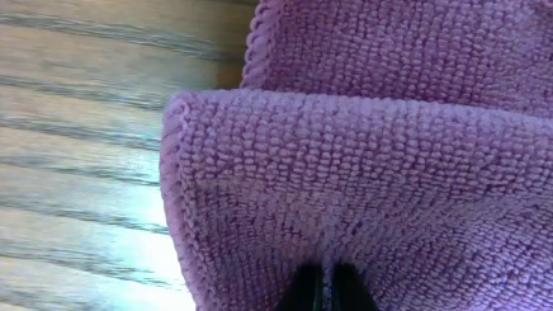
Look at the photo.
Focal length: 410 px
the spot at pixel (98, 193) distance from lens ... 0.094 m.
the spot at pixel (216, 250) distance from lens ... 0.084 m.
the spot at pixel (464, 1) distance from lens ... 0.072 m.
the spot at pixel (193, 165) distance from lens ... 0.075 m.
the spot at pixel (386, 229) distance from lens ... 0.080 m.
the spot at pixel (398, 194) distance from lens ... 0.075 m.
